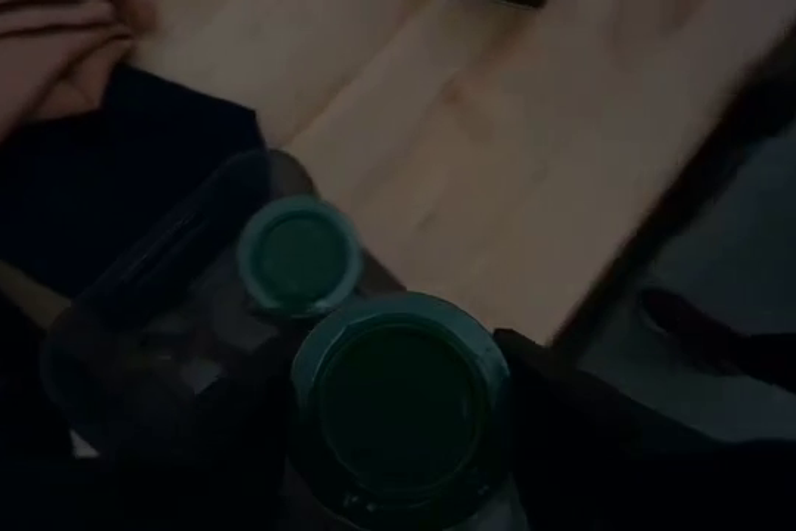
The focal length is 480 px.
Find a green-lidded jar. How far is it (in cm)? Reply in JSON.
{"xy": [400, 373], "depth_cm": 9.1}
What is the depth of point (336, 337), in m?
0.093
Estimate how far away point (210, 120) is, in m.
0.281
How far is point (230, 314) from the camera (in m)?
0.230
